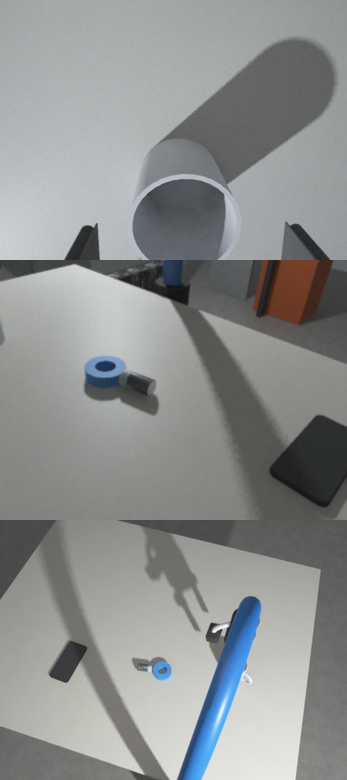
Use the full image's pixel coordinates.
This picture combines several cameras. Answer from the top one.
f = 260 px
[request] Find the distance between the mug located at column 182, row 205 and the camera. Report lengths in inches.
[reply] 9.3
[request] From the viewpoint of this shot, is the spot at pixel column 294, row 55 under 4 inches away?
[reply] no
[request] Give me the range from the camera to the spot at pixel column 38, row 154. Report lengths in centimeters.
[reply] 22.5
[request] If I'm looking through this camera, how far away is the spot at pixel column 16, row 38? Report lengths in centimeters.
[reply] 20.2
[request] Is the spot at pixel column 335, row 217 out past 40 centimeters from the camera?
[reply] no
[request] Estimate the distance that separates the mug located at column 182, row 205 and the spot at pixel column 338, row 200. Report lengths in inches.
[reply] 5.8
